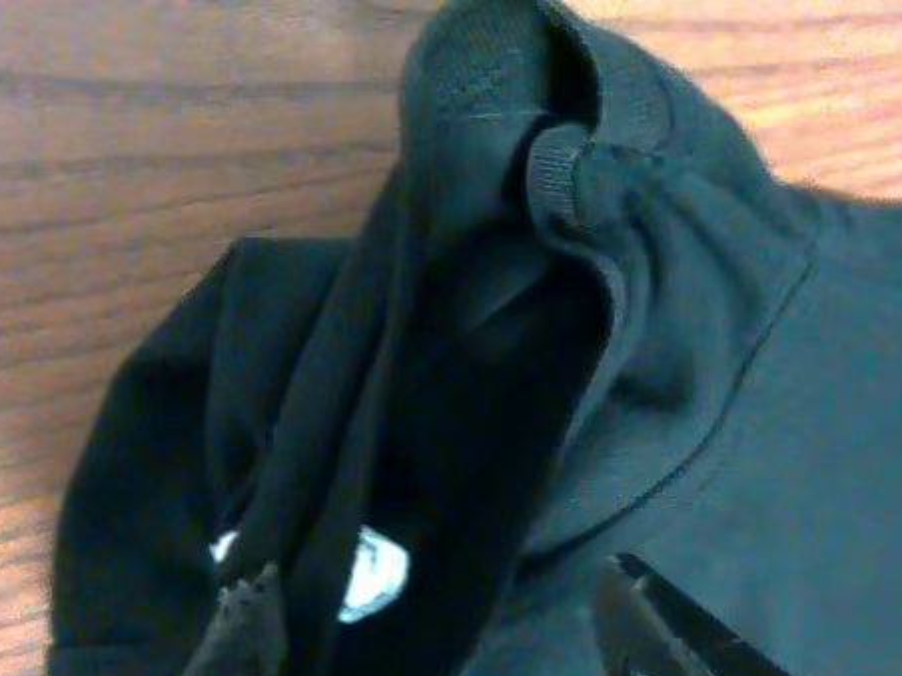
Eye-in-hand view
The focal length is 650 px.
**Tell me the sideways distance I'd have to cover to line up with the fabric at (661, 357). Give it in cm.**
4.8 centimeters to the right

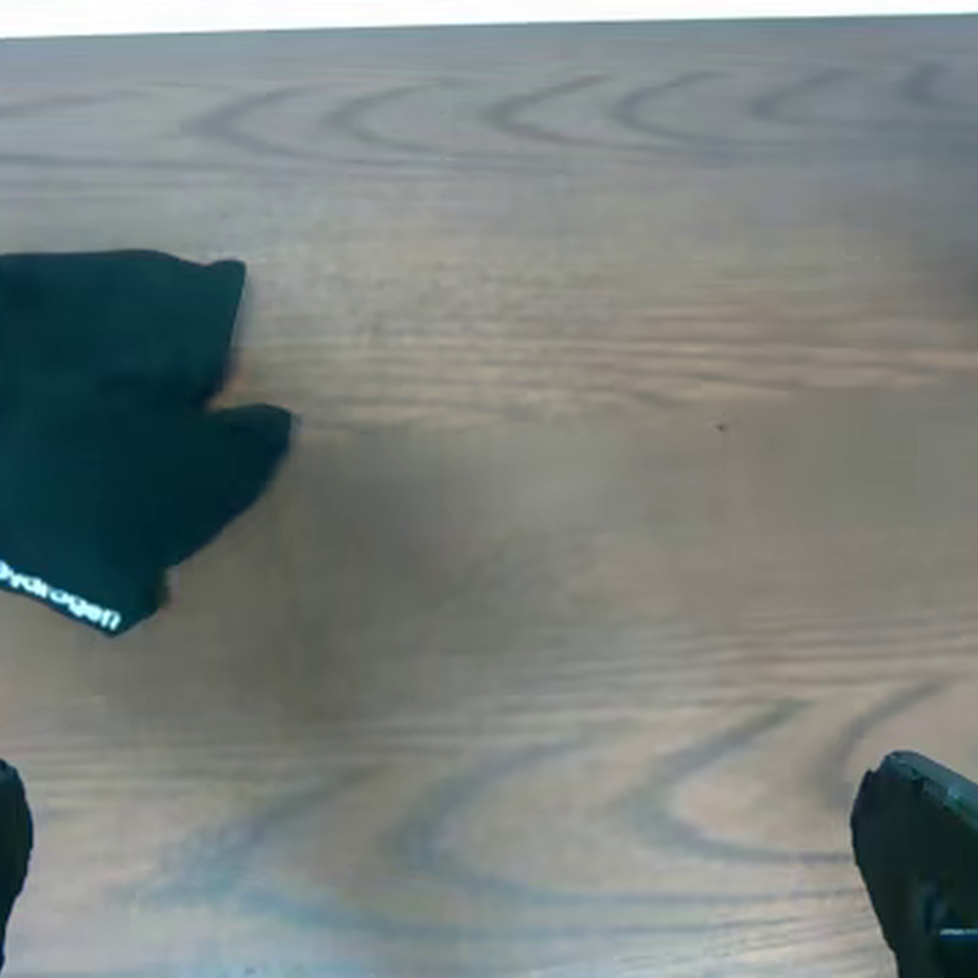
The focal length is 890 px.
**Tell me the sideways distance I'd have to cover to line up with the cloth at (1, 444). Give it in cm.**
20.8 centimeters to the left

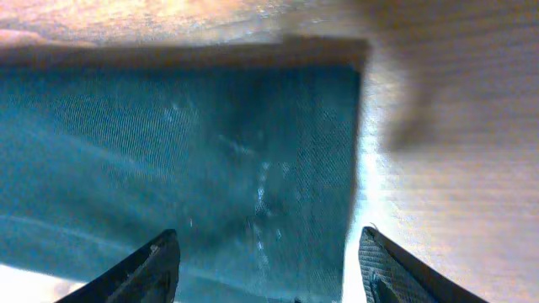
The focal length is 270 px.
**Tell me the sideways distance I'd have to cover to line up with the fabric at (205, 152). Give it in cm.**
3.1 centimeters to the left

